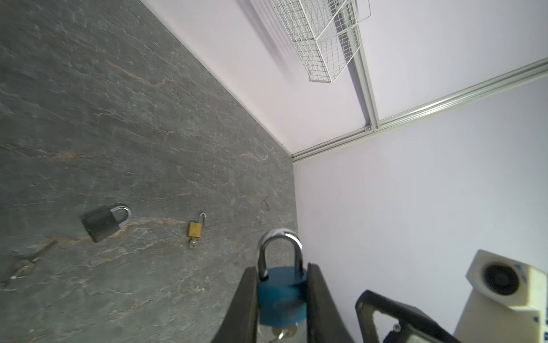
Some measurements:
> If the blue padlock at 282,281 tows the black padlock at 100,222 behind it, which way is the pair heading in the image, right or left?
right
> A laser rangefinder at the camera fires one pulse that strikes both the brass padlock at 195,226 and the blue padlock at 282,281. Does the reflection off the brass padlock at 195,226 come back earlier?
no
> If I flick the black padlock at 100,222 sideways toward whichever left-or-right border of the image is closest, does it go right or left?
left
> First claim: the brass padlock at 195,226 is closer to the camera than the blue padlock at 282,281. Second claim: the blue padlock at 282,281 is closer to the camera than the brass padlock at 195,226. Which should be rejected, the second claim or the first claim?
the first claim
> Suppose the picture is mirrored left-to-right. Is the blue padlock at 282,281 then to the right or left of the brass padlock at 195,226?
left
